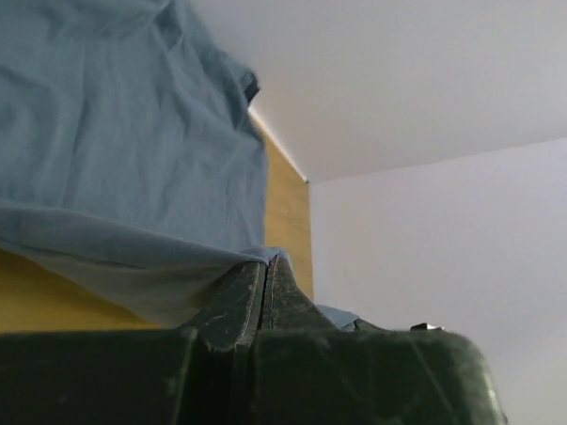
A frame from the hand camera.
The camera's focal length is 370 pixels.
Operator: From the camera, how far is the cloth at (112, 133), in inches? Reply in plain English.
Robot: I'd estimate 14.2 in.
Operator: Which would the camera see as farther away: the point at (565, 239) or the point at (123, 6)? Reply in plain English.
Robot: Farther: the point at (565, 239)
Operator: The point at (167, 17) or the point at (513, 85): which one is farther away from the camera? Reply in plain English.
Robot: The point at (513, 85), by depth.
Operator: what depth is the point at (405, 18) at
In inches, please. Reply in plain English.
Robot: It's 20.9 in away.
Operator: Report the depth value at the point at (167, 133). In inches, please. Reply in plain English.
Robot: That's 17.6 in.
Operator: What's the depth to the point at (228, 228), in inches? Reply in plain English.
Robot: Roughly 21.8 in.
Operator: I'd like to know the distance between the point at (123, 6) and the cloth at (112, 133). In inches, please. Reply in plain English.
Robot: I get 6.2 in.
